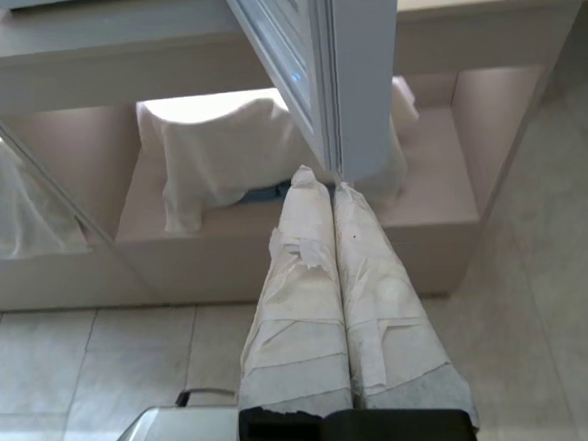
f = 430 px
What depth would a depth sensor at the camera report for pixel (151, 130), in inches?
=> roughly 36.6 inches
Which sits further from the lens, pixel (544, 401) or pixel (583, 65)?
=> pixel (583, 65)
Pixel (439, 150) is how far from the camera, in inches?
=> roughly 41.0 inches
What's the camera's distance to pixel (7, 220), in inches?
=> roughly 40.0 inches
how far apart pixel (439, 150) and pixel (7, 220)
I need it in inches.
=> roughly 40.8 inches
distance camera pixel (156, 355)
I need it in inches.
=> roughly 50.2 inches
